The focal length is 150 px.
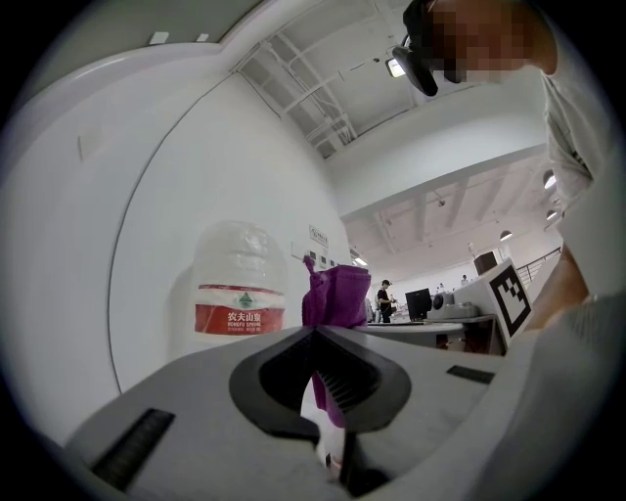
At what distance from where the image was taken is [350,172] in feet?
6.224

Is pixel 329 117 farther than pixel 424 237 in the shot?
No

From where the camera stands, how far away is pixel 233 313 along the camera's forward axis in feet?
0.856

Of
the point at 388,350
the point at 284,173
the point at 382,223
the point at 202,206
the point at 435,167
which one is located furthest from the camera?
the point at 382,223

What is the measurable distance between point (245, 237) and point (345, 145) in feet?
8.150

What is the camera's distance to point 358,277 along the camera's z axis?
115 millimetres

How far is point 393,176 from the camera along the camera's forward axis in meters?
1.498

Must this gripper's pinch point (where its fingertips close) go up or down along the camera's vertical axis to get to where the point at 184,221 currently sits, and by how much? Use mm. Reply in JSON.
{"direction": "up", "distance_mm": 150}

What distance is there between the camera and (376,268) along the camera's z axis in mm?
5483

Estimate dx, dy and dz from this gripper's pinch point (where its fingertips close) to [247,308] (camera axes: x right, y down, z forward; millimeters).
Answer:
(-145, 69, 170)

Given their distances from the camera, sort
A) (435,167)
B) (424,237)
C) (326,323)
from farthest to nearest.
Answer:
(424,237)
(435,167)
(326,323)

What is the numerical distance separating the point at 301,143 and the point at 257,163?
113.1 centimetres

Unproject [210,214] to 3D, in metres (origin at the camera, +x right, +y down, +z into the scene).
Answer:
(-0.393, -0.136, 0.489)

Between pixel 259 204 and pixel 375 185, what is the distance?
1.465 m

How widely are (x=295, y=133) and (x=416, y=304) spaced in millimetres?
3125

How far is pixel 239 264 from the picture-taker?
1.004 ft

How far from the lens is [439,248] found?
440.7 centimetres

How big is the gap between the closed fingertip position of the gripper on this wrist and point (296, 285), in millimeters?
702

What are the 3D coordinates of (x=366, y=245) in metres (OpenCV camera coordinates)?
(1.846, -0.181, 4.971)

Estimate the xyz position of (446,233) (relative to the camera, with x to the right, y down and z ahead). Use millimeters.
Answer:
(4648, -592, 4091)

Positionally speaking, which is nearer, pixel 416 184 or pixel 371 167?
pixel 416 184

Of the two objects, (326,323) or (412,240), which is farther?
(412,240)

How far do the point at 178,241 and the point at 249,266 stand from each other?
298 mm

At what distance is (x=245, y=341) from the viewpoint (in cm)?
7.4

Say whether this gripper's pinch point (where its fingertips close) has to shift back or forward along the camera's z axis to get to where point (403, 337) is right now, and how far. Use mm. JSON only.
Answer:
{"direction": "back", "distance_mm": 19}

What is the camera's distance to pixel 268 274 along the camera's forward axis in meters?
0.341

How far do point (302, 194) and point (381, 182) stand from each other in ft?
3.454
